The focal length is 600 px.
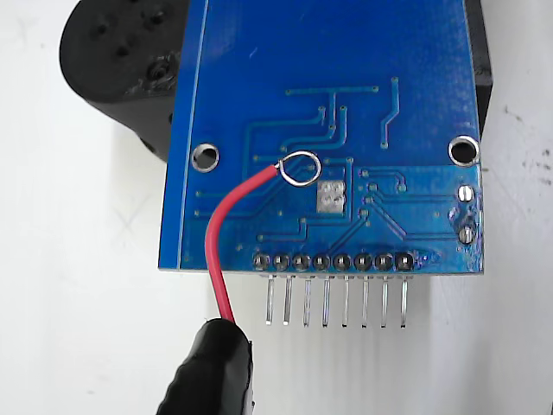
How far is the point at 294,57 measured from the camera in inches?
6.72

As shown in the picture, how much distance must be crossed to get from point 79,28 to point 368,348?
16.0 cm

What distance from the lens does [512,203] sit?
216mm

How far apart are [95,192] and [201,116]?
110 millimetres

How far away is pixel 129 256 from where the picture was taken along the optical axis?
246 mm

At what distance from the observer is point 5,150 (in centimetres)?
28.0

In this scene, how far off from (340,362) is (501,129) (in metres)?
0.112

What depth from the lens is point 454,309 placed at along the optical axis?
0.211 m

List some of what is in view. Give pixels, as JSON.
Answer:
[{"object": "tiny silver ring terminal", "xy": [301, 169]}, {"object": "black sleeve", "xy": [212, 373]}]

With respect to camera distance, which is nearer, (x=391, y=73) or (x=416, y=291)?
(x=391, y=73)

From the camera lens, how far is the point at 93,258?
25.0 centimetres

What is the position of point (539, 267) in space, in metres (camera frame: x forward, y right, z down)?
(0.207, 0.094, 0.022)

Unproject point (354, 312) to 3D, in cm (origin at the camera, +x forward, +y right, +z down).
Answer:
(21.9, 2.3, 3.8)

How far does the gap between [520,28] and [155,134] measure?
0.534 feet

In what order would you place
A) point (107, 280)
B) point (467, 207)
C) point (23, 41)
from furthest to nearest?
point (23, 41) → point (107, 280) → point (467, 207)

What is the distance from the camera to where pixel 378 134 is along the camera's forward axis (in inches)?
6.27

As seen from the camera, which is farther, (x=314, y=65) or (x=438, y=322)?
(x=438, y=322)

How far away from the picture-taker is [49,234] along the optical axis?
0.850ft
